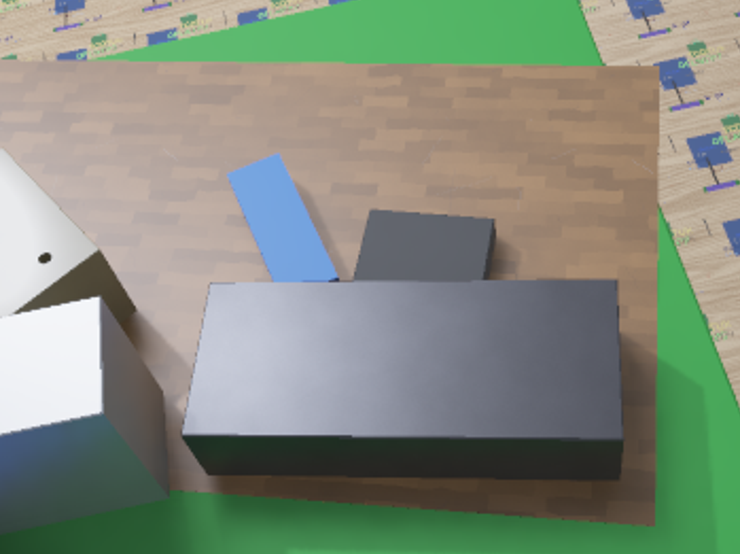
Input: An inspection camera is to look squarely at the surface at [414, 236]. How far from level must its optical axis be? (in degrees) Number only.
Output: 90
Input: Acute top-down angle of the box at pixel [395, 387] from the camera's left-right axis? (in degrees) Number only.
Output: 5
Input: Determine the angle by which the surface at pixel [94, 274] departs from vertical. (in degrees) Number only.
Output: 0
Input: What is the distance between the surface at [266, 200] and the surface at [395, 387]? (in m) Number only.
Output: 0.166
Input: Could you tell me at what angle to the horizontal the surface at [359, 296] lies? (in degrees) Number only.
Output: 0
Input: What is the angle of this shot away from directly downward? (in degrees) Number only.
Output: 34
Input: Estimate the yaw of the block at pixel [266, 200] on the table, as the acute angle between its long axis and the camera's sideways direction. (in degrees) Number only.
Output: 68
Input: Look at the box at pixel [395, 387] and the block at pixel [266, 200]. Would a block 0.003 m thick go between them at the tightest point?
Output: yes
